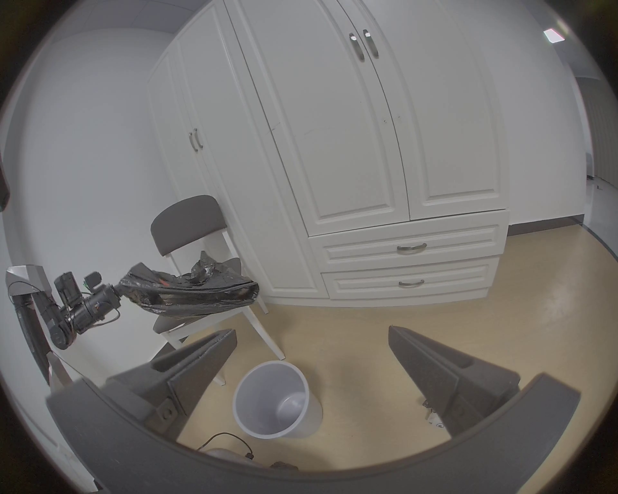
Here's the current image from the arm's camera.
Question: For the point at (344, 297) and the point at (381, 275), which is farther from the camera?
Answer: point at (344, 297)

Question: So how much further back is the point at (207, 145) than the point at (429, 232), then (centimeters)?
Answer: 11.8

Question: Compared with the point at (317, 365), is the point at (366, 300) closer to the camera? (yes/no)
Answer: No

Question: If I'm looking through this camera, how far away is the point at (194, 242) (centimeters)?
Answer: 102.0

